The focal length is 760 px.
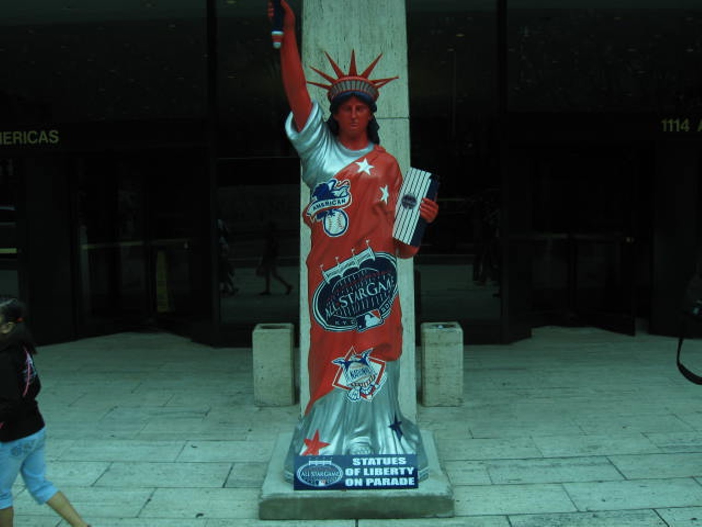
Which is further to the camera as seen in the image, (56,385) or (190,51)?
(190,51)

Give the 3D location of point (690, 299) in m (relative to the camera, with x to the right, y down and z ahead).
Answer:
(2.34, 0.25, 5.21)

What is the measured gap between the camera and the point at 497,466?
5.57 metres

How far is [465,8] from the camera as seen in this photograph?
377 inches

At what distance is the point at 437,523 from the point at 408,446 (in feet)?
1.62

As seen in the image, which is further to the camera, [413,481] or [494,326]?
[494,326]

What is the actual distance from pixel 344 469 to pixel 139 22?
7.36 metres

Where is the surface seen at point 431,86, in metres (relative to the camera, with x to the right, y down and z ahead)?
(1.02, -2.24, 9.60)

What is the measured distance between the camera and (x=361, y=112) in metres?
4.72

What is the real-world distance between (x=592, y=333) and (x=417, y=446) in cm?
629

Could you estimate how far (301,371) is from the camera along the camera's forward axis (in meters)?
6.41

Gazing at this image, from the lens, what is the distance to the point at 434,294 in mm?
9875

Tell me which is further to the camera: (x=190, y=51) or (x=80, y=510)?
(x=190, y=51)

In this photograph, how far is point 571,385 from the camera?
25.6 ft

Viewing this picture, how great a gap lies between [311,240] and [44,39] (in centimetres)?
684

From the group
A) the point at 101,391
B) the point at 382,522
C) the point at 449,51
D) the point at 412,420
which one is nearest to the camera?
the point at 382,522

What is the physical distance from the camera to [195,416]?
693 centimetres

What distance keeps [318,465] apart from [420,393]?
2.91m

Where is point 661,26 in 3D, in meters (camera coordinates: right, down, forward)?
(4.11, -3.14, 10.03)

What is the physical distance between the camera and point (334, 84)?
4.76 meters

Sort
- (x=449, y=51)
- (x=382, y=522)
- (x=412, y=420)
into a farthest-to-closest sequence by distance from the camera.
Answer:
(x=449, y=51) → (x=412, y=420) → (x=382, y=522)

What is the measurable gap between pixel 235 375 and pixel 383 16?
424 centimetres

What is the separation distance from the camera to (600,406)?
7020 mm
